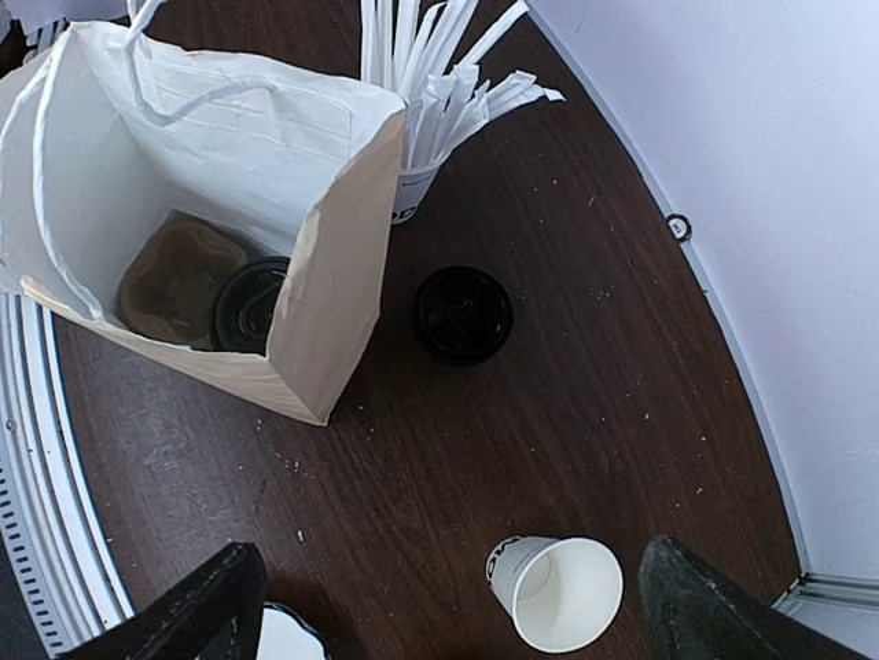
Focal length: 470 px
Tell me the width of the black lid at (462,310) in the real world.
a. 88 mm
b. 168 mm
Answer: a
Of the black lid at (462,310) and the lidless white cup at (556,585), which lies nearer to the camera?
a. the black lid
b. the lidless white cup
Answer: b
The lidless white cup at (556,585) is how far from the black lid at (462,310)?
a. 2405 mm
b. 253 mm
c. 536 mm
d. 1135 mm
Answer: b
